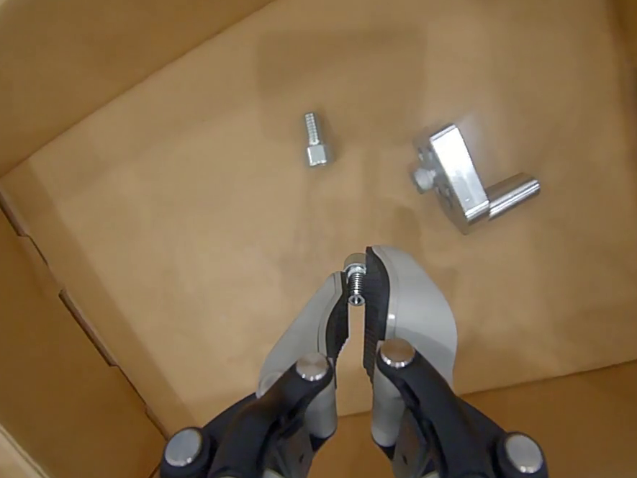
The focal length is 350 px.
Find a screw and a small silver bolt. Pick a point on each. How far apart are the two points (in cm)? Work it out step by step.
Screw: pixel (317, 151), depth ≈ 13.6 cm
Small silver bolt: pixel (355, 264), depth ≈ 12.5 cm
Difference in the image plane ≈ 4.7 cm
Depth difference = 13.6 − 12.5 = 1.1 cm
Distance = √(difference in the image plane² + depth difference²) = √(4.7² + 1.1²) = 4.8 cm
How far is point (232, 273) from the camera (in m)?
0.174
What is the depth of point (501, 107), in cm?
12.9
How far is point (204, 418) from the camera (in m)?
0.219
